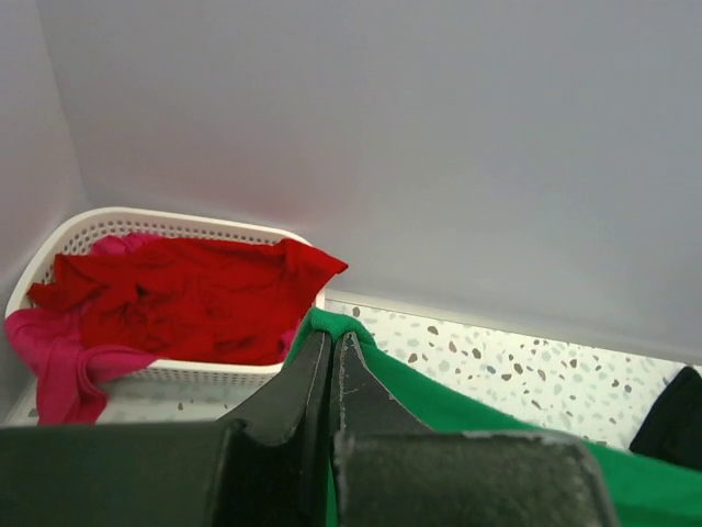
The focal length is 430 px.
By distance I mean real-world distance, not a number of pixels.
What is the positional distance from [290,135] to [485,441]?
1.762 feet

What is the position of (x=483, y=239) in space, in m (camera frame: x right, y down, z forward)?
(0.185, -0.040, 0.633)

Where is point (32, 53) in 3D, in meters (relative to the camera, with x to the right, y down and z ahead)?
(-0.344, -0.226, 0.447)

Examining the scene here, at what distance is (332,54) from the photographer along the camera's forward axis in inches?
18.10

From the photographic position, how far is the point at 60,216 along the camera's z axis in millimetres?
561

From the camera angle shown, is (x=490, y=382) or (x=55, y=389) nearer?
(x=55, y=389)

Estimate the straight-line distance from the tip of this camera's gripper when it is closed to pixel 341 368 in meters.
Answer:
0.046

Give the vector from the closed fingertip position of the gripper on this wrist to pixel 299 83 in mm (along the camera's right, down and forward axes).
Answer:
(-58, -232, 336)

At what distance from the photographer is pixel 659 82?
463mm

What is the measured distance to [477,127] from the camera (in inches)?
20.14

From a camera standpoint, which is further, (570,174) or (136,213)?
(136,213)

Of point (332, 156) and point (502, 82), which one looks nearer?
point (502, 82)

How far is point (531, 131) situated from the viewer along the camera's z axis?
51.1cm

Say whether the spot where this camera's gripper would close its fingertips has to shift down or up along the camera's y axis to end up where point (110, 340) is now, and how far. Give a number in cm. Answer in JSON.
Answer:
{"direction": "down", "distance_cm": 6.5}

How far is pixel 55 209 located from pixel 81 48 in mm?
203

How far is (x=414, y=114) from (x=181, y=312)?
14.84 inches

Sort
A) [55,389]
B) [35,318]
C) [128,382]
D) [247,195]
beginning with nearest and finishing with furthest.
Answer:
[55,389] → [35,318] → [128,382] → [247,195]

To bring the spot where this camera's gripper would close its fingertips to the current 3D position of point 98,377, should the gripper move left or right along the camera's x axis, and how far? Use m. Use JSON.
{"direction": "left", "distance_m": 0.273}

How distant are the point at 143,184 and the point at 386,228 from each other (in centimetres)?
35.0

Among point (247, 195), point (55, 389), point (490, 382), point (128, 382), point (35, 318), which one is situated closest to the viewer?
point (55, 389)

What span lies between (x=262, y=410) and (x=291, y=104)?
0.481 m

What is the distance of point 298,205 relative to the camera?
1.992 ft

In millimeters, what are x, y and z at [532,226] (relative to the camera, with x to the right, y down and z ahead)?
(250, -58, 611)

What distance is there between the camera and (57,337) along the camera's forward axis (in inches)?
18.43

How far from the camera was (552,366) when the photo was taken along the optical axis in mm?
697

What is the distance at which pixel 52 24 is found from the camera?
0.450 metres

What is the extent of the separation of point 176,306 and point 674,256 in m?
0.722
